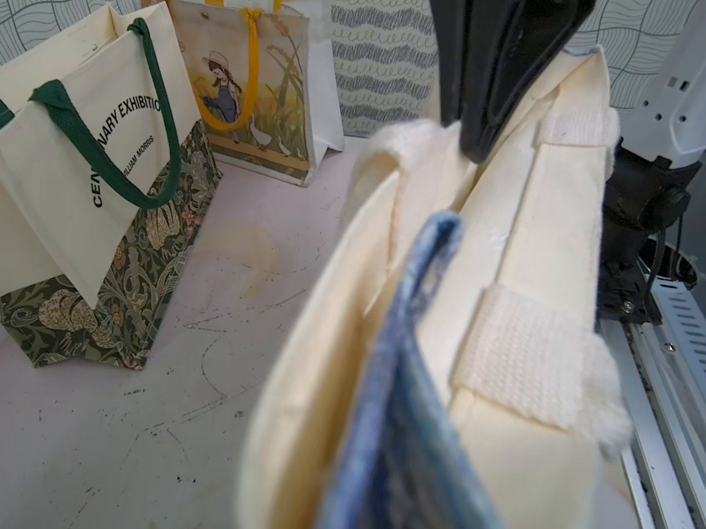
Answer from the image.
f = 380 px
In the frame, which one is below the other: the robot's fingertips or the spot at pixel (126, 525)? the spot at pixel (126, 525)
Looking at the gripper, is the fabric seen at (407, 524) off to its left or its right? right
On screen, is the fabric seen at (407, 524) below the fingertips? yes
